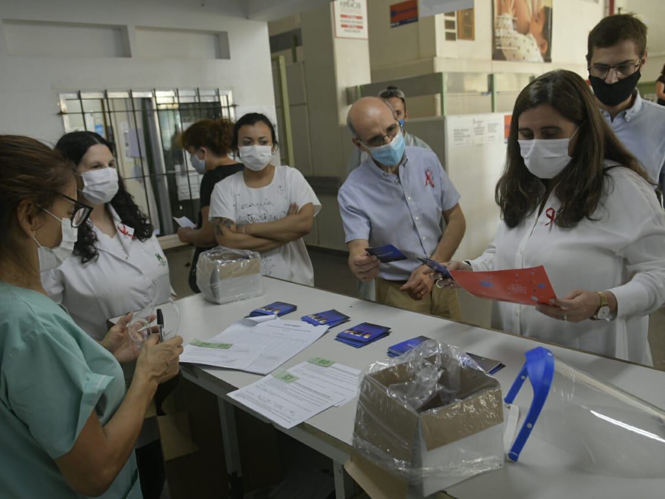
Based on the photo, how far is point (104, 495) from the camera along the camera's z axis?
117 centimetres

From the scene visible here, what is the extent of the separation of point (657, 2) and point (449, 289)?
1124 centimetres

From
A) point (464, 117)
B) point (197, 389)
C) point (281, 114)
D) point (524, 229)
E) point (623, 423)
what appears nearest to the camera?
point (623, 423)

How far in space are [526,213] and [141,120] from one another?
268 cm

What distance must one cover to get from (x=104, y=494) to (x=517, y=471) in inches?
35.7

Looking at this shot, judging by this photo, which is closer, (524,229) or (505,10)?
(524,229)

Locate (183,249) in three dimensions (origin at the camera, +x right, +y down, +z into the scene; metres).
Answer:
(-1.10, 0.00, 3.77)

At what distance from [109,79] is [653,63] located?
11.1 meters

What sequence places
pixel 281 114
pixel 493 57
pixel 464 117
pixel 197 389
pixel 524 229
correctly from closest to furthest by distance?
1. pixel 524 229
2. pixel 197 389
3. pixel 464 117
4. pixel 281 114
5. pixel 493 57

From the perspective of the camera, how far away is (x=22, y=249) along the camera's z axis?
1.08m

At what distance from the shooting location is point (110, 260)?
211 cm

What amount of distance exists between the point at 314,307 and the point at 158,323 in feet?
2.06

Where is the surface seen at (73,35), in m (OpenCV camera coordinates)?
(-1.56, -1.29, 3.10)

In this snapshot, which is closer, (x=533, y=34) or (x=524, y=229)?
(x=524, y=229)

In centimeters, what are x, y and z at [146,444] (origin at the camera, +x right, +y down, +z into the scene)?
(-64, 68, 177)

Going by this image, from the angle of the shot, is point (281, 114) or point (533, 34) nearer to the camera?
point (281, 114)

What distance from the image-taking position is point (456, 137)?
4.83 meters

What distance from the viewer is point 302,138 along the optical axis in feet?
19.9

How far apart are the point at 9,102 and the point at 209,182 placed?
1.18 metres

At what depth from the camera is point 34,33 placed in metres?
2.96

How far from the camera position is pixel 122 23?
10.4ft

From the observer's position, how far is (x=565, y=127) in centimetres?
151

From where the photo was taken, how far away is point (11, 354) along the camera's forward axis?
951 mm
